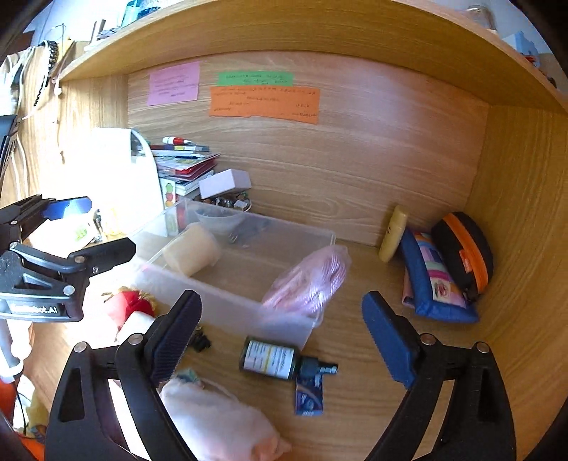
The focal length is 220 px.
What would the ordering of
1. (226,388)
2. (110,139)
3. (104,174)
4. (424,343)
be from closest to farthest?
(424,343), (226,388), (110,139), (104,174)

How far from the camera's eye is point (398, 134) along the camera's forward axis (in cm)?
30.1

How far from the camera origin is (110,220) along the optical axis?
36.3cm

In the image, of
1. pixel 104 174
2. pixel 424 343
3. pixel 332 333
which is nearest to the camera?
pixel 424 343

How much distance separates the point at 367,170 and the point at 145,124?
0.504 meters

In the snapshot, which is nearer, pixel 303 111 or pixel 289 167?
pixel 303 111

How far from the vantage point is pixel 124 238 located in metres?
0.128

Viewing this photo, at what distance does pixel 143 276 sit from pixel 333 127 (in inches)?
14.17

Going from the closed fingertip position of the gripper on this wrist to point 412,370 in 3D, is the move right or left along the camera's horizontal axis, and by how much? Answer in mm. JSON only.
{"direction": "right", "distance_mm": 43}

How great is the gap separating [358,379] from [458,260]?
0.210 metres

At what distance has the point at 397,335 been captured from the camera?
0.225 feet

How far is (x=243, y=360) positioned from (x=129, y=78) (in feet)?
2.060

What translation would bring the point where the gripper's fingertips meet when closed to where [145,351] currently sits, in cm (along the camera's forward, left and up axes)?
(-7.0, 4.9, -0.4)

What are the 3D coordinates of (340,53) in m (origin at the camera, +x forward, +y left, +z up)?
(0.251, -0.097, 0.294)

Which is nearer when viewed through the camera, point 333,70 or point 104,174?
point 333,70

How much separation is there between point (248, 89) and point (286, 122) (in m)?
0.095

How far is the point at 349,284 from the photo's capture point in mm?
321

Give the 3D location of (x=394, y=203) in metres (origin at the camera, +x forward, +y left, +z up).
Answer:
(0.363, -0.212, 0.060)

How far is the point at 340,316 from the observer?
269mm

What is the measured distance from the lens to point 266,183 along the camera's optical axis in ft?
1.356

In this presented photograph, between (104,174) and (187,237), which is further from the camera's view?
(104,174)

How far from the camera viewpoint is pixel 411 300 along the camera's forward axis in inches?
10.96

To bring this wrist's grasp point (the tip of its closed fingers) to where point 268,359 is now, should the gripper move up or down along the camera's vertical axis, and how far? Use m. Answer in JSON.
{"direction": "down", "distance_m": 0.075}

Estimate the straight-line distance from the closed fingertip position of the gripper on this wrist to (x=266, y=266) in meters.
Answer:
0.212

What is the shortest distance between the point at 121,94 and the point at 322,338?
0.650m

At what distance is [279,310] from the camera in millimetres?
185

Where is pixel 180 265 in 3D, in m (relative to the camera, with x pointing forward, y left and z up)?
(0.262, 0.128, -0.038)
